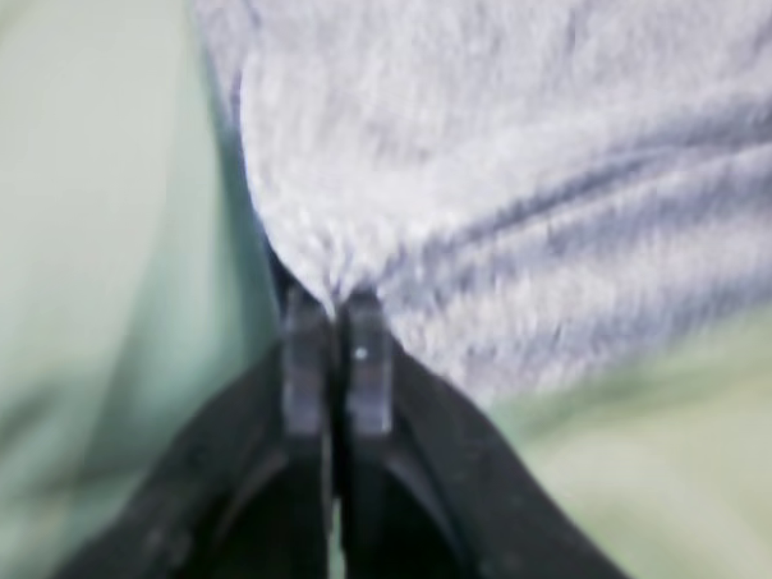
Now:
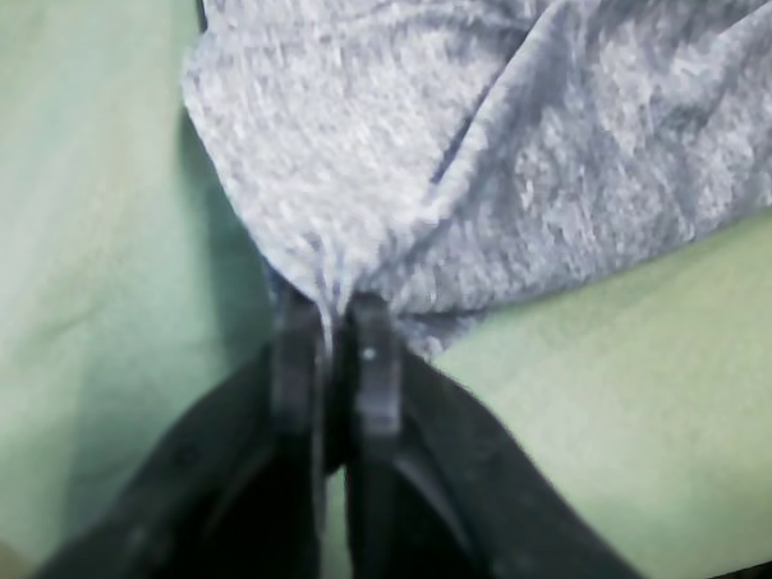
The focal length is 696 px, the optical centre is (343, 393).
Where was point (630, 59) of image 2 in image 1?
out of view
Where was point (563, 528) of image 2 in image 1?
on the gripper
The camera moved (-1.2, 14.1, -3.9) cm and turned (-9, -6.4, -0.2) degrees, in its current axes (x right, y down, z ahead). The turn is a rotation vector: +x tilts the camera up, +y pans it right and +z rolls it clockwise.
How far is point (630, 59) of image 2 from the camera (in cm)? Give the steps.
Match in image 1: out of view, so can't triangulate
Estimated depth ≈ 18.4 cm
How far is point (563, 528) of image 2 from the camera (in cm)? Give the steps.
Match in image 1: it moves with the camera, so can't triangulate
Estimated depth ≈ 6.9 cm
